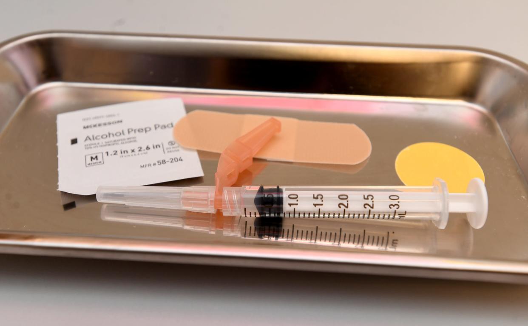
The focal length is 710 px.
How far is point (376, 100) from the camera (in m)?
0.293
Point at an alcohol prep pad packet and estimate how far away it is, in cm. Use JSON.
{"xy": [122, 147], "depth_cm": 26.9}
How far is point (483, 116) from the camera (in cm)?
28.5
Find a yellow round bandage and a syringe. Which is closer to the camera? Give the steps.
Yellow round bandage: at (436, 166), depth ≈ 26.2 cm
Syringe: at (316, 202), depth ≈ 23.7 cm
Compare the depths: 23.7 < 26.2
Closer to the camera: syringe
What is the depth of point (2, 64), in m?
0.284
